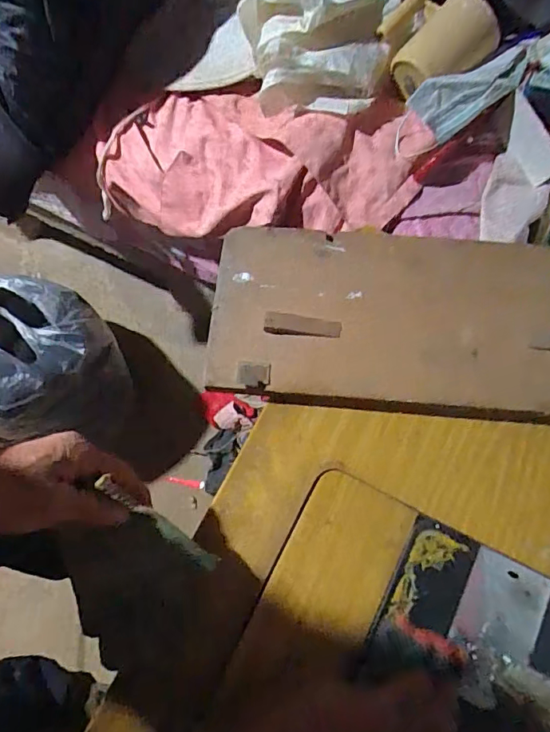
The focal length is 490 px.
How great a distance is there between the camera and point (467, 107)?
0.60 meters

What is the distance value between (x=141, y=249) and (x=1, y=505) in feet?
2.56

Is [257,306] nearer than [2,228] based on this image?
Yes

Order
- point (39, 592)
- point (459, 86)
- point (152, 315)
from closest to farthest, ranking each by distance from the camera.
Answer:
point (459, 86)
point (39, 592)
point (152, 315)

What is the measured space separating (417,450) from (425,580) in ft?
0.38

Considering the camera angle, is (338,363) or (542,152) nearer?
(338,363)

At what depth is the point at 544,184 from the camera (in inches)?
24.56

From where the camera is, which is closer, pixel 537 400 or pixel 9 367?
pixel 537 400

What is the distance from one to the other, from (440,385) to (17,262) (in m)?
1.40

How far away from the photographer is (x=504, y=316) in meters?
0.49

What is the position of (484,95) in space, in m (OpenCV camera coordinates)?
(0.252, -0.326, 0.590)

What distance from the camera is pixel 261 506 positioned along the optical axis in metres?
0.46

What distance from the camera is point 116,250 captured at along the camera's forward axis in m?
1.12

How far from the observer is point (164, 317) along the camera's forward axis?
1.32 m

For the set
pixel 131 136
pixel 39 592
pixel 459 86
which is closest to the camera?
pixel 459 86

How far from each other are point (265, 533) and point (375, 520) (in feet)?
0.34

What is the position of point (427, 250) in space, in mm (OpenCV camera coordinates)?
(160, -121, 512)

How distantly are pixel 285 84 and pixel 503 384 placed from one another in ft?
1.49

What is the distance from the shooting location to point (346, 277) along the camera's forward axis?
508 millimetres

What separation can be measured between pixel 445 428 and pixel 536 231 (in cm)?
30.9

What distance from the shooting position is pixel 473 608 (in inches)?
16.44

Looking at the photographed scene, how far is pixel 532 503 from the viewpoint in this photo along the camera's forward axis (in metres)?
0.45

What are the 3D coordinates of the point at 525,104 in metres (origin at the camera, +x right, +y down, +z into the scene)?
(0.303, -0.317, 0.592)
